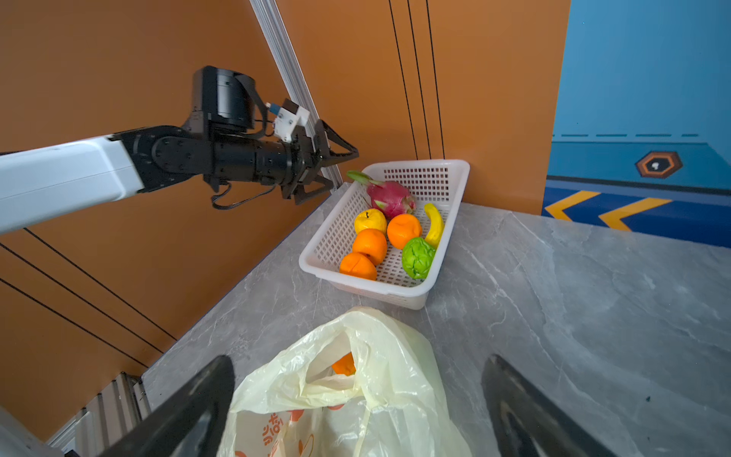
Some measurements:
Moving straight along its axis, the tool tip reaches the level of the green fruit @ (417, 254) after 13.2in.
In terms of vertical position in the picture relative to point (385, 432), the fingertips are further up.
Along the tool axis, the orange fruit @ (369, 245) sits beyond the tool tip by 15.7in.
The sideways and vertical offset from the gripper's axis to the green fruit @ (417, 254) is 4.2in to the right and 6.7in down.
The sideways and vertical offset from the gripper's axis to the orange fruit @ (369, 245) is 0.8in to the right and 7.5in down.
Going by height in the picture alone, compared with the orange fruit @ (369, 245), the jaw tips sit lower.
